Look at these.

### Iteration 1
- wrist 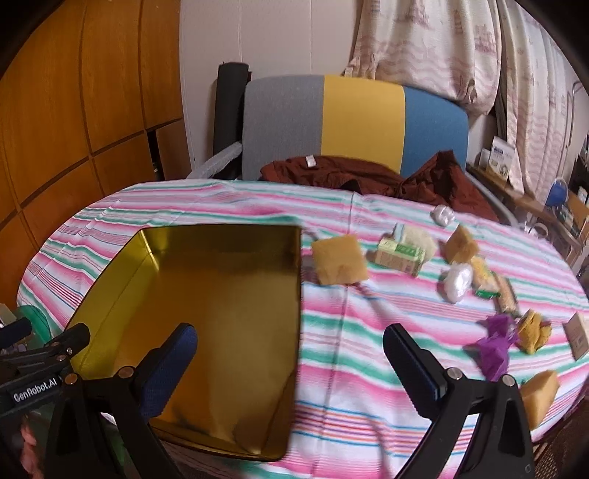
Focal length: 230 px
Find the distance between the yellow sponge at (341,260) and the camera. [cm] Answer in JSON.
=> {"estimate_cm": 26.9}

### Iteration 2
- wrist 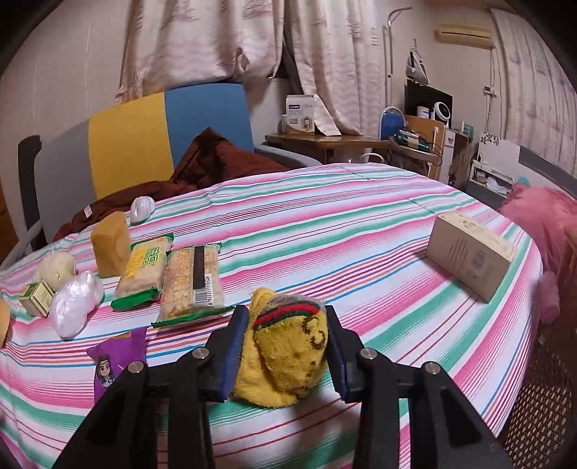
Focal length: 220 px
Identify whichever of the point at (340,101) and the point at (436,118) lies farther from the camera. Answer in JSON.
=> {"estimate": "point at (436,118)"}
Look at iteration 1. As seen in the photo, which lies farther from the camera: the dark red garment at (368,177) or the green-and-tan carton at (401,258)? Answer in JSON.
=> {"estimate": "dark red garment"}
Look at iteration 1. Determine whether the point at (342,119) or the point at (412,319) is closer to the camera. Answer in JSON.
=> {"estimate": "point at (412,319)"}
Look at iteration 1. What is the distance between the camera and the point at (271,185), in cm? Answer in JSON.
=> {"estimate_cm": 52.7}
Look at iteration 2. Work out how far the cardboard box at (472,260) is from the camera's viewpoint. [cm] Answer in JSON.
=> {"estimate_cm": 15.6}
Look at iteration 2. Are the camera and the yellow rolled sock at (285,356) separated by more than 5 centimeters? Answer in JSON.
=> {"estimate": true}
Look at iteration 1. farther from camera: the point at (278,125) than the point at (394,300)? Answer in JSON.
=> {"estimate": true}
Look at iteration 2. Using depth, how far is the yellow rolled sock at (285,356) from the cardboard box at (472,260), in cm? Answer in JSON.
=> {"estimate_cm": 19.7}
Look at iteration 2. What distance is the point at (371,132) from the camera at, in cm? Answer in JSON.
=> {"estimate_cm": 139.2}
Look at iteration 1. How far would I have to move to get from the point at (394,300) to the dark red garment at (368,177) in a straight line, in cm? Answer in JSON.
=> {"estimate_cm": 76.3}
